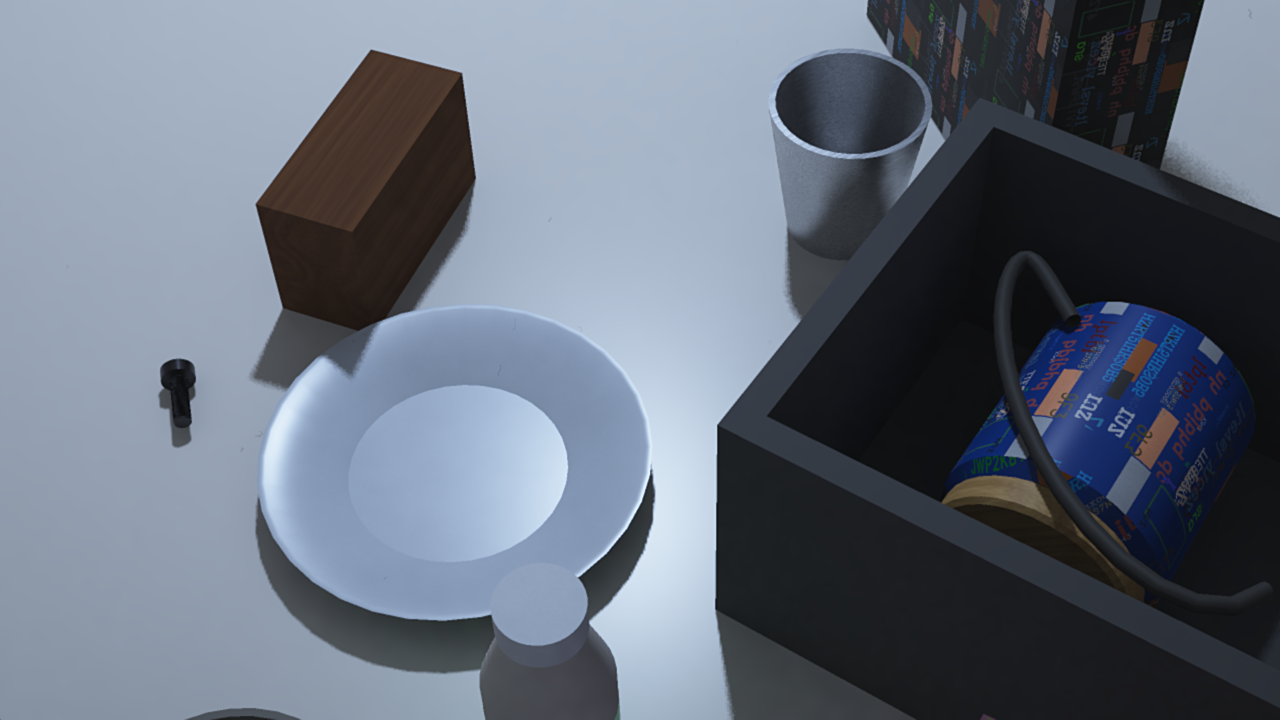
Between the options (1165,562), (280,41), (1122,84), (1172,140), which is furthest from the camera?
(280,41)

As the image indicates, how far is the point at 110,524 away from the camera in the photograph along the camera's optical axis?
0.77m

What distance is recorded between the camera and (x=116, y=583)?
2.462 ft

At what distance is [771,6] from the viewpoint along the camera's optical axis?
38.34 inches

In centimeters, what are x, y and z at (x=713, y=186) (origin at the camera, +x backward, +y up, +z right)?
(-88.9, 8.4, 3.5)

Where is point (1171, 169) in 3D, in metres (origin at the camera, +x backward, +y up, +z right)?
(-0.888, 0.092, 0.257)

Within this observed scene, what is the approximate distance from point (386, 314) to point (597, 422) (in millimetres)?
122

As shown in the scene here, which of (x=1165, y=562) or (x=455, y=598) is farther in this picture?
(x=455, y=598)

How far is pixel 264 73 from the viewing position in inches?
37.40

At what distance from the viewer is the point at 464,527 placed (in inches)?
29.88

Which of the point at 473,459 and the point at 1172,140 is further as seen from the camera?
the point at 1172,140

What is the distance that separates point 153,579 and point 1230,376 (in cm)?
43.5

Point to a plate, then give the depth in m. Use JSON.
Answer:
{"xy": [452, 458], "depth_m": 0.782}

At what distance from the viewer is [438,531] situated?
0.76 meters

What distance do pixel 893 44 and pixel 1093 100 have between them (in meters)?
0.18

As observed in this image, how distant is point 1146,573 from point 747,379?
240 millimetres

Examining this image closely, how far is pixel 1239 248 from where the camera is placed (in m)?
0.70

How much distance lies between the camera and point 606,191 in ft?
2.91
